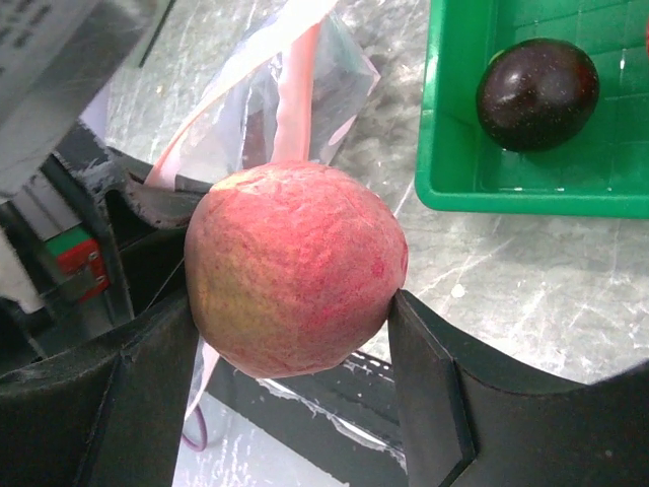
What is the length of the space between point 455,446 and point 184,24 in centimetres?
65.4

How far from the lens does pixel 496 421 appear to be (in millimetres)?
61

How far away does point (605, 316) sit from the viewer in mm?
267

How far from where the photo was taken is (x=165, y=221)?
13.0cm

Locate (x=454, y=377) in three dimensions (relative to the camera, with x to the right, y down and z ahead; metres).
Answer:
(0.023, 0.024, 0.079)

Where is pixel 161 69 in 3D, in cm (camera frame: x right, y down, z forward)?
(-23.7, -25.3, 63.1)

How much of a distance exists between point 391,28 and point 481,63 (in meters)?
0.104

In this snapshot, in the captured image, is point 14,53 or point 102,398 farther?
point 102,398

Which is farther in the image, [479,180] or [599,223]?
[479,180]

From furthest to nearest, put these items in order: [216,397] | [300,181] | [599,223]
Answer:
1. [216,397]
2. [599,223]
3. [300,181]

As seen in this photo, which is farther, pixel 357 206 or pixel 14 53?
pixel 357 206

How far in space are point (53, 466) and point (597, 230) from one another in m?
0.296

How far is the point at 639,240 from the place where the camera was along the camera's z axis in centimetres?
25.7

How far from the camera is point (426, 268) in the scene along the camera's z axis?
1.133ft

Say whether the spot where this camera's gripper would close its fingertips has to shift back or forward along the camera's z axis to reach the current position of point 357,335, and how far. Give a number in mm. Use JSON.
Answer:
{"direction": "back", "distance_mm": 20}

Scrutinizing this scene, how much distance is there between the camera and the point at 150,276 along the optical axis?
15.8 centimetres

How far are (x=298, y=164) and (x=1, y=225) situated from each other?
82mm

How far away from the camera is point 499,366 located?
0.260ft

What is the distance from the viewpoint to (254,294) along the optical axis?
11.7cm

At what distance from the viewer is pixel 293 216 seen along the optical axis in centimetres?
12.2

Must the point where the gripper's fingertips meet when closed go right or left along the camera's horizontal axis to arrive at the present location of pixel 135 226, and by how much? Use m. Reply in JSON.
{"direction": "left", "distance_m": 0.044}

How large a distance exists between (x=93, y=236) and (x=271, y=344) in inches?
2.18

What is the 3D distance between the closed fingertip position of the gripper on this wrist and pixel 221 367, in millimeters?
394

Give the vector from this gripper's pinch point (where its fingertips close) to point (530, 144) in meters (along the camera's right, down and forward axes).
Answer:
(0.129, -0.076, 0.109)

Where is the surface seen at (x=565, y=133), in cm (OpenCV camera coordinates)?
(13.5, -6.2, 24.8)

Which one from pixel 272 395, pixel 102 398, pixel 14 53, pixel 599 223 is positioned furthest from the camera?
pixel 272 395

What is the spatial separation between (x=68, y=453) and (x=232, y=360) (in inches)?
2.66
